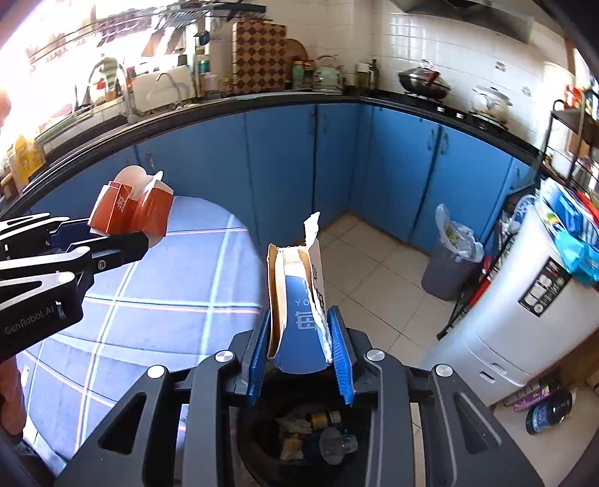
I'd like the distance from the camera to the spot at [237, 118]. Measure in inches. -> 25.6in
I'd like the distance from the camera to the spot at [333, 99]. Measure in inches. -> 35.0in
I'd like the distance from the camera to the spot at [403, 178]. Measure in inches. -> 42.6in
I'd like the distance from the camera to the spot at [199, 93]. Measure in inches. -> 33.5in
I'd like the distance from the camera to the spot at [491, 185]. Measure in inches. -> 29.3in
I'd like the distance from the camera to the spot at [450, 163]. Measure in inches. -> 33.5in
